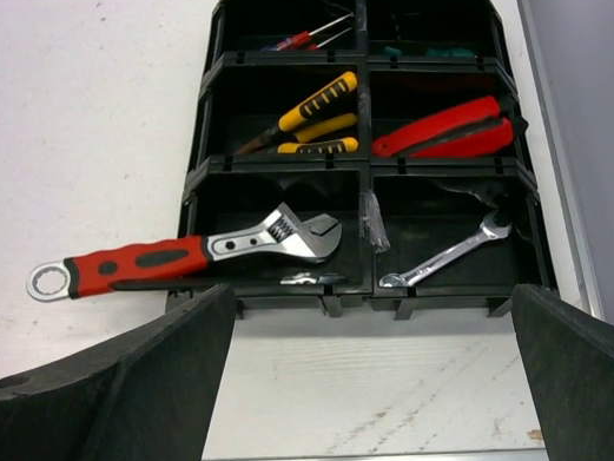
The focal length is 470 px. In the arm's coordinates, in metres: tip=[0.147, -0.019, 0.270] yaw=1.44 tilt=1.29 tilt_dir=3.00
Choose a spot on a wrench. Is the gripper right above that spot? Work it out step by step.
Wrench: pixel (493, 230)
Where the gripper would land: (355, 390)
Gap right in the picture ≈ 0.134 m
Gap up in the picture ≈ 0.150 m
Picture right, in the arm's axes = (cos(yaw), sin(yaw)) = (cos(1.44), sin(1.44)) = (0.130, 0.991)
Picture up, in the arm's axes = (-sin(yaw), cos(yaw)) = (-0.991, 0.130)
Move = gap right × picture right + gap up × picture up = 0.134 × (0.130, 0.991) + 0.150 × (-0.991, 0.130) = (-0.131, 0.152) m
Target = tip + move = (0.147, -0.019) + (-0.131, 0.152) = (0.016, 0.133) m
Length of the move = √((-0.131)² + 0.152²) = 0.201 m
Lined up (within 0.02 m)? 0.201 ≥ 0.02, so no
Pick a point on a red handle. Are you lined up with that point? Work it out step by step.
Red handle: pixel (173, 257)
Where the gripper would land: (355, 390)
Gap right in the picture ≈ -0.153 m
Gap up in the picture ≈ 0.097 m
Picture right, in the arm's axes = (cos(yaw), sin(yaw)) = (cos(1.44), sin(1.44)) = (0.130, 0.991)
Picture up, in the arm's axes = (-sin(yaw), cos(yaw)) = (-0.991, 0.130)
Move = gap right × picture right + gap up × picture up = -0.153 × (0.130, 0.991) + 0.097 × (-0.991, 0.130) = (-0.116, -0.139) m
Target = tip + move = (0.147, -0.019) + (-0.116, -0.139) = (0.031, -0.158) m
Length of the move = √((-0.116)² + (-0.139)²) = 0.181 m
Lined up (within 0.02 m)? 0.181 ≥ 0.02, so no
